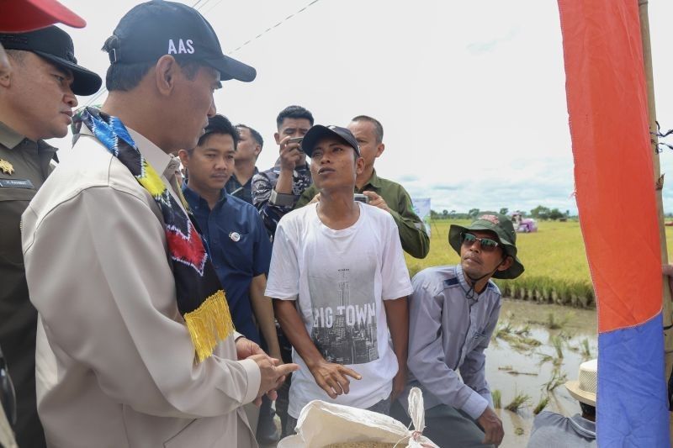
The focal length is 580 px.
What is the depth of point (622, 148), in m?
1.45
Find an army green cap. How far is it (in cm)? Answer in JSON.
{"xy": [502, 236], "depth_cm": 214.5}
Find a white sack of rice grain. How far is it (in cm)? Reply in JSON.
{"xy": [358, 426], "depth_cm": 142.6}
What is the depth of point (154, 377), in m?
1.02
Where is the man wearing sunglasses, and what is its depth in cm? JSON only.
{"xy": [459, 333], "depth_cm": 213.6}
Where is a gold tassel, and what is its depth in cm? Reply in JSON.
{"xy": [209, 324], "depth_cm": 112.5}
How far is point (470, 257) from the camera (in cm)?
215.4
